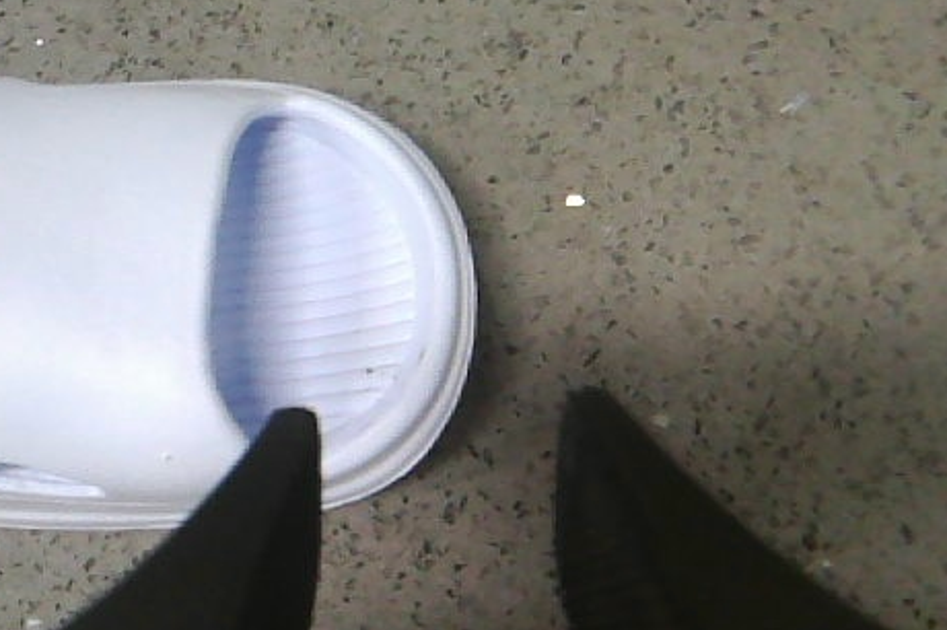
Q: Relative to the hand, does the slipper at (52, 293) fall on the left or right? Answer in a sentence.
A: To center on the slipper at (52, 293), the arm must translate left.
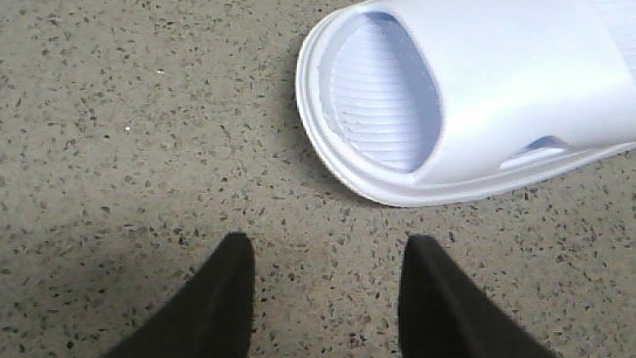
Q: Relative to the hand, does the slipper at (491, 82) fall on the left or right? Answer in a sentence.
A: To center on the slipper at (491, 82), the arm must translate right.
